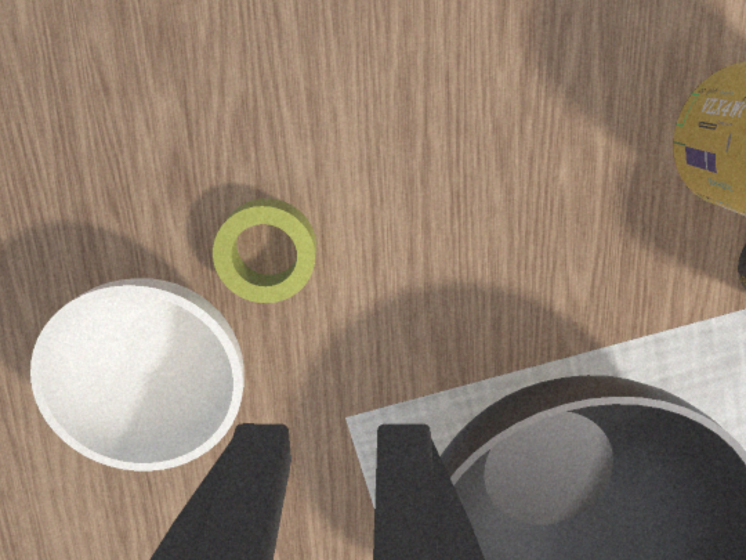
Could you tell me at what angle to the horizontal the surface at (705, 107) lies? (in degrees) 90°
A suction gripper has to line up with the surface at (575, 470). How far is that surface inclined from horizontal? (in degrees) 0°
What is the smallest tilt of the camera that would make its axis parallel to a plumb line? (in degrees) 19°
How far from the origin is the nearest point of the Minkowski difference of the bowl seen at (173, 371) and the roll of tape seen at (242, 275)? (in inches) 0.4 inches
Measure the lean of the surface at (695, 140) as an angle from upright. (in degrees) 0°
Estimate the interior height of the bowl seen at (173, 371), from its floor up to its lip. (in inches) 1.7 inches
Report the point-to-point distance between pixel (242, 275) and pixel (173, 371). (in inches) 2.9 inches
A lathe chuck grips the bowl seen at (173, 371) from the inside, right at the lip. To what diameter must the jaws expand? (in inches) 3.4 inches
